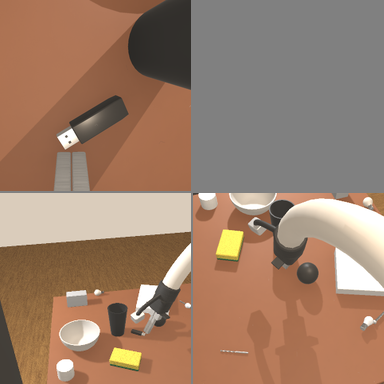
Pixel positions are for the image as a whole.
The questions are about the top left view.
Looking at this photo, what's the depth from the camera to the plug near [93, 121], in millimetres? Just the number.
112

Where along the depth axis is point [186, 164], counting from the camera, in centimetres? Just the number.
17.1

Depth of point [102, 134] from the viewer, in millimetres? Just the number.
129

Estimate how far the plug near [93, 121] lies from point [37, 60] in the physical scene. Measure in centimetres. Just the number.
5.5

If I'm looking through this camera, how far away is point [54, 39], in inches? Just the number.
3.9

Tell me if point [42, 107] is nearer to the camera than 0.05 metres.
No.

